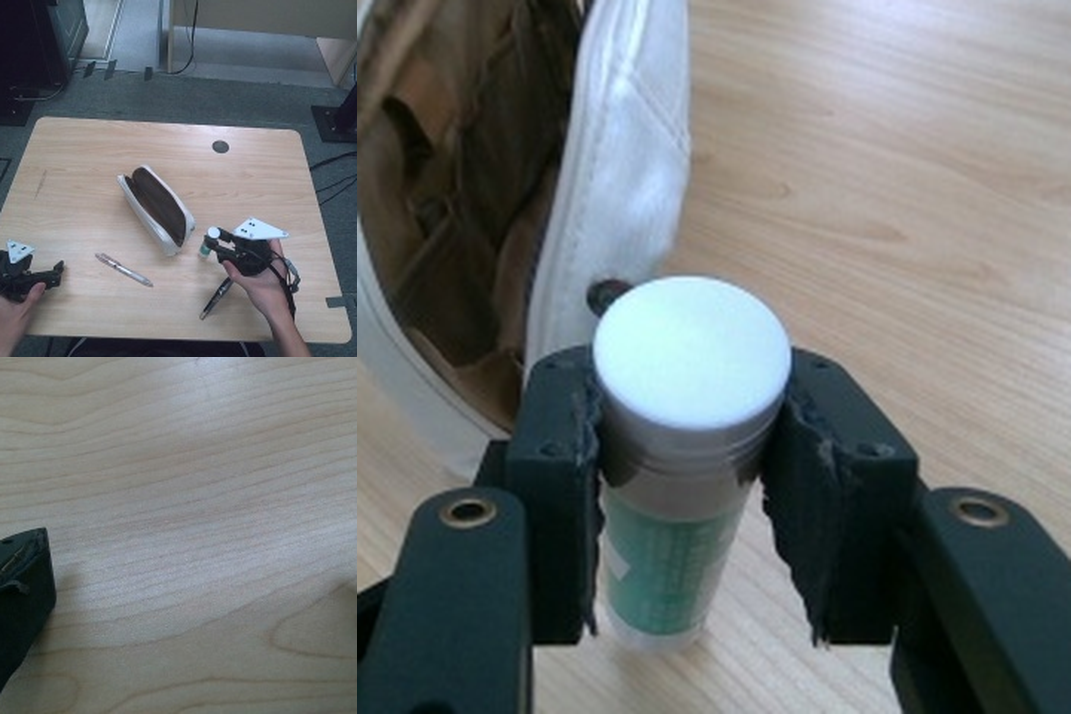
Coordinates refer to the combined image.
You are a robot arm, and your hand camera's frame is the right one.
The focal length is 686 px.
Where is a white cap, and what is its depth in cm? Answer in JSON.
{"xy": [689, 441], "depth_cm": 8.4}
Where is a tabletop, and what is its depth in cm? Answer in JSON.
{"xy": [1028, 253], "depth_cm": 25.0}
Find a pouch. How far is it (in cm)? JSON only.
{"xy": [481, 221], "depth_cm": 24.3}
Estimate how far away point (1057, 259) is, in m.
0.246
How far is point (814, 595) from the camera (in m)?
0.081
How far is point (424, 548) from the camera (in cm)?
6.4
